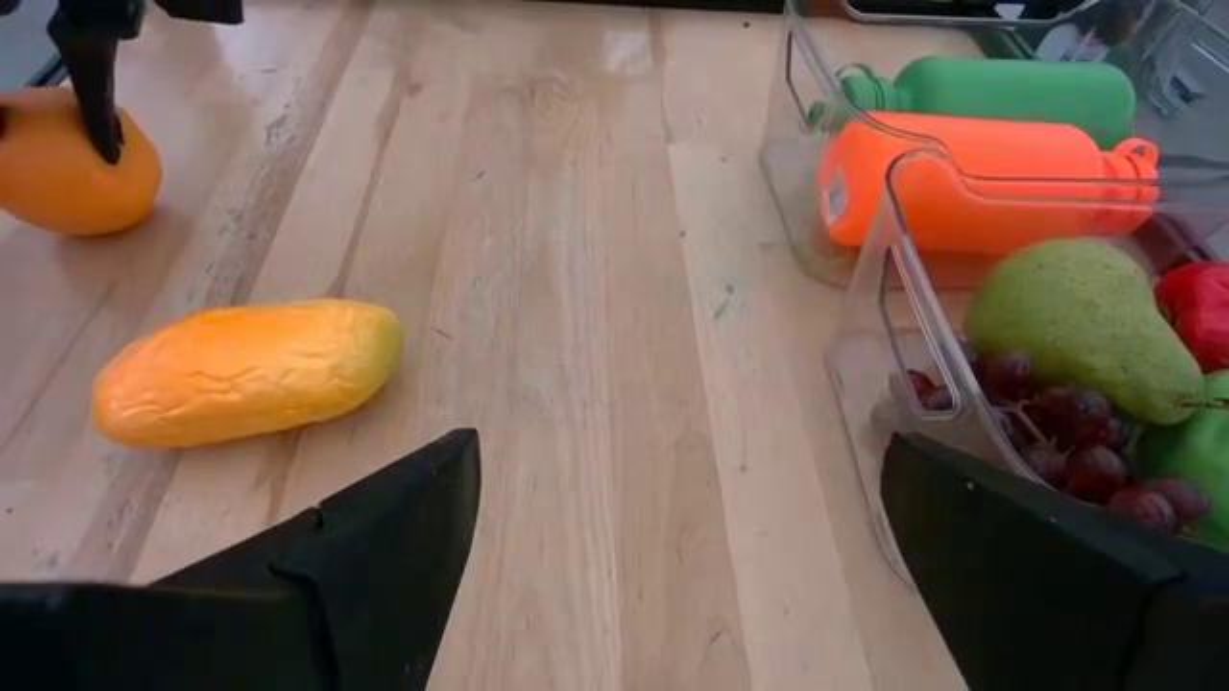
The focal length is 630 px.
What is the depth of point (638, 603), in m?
0.244
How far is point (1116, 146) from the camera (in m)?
0.369
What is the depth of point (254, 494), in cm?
25.8
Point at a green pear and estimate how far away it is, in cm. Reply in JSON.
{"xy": [1064, 306], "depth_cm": 26.3}
